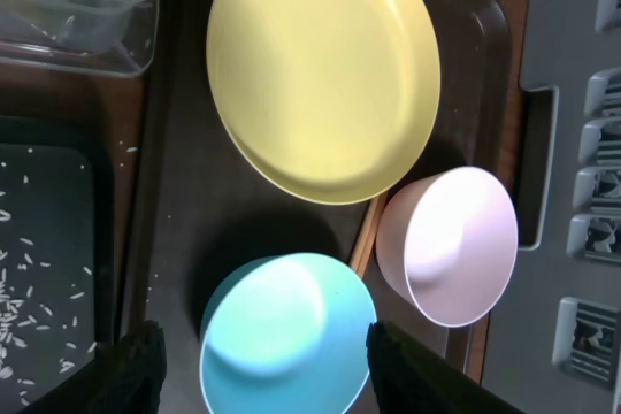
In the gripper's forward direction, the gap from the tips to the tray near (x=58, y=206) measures 117mm.
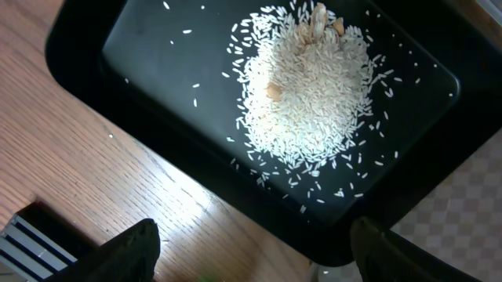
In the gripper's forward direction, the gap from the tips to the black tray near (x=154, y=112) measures 132mm.
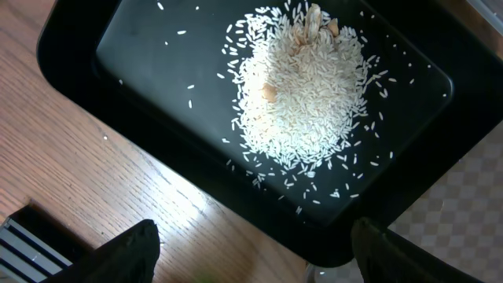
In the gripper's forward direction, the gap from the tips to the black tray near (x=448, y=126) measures 109mm.
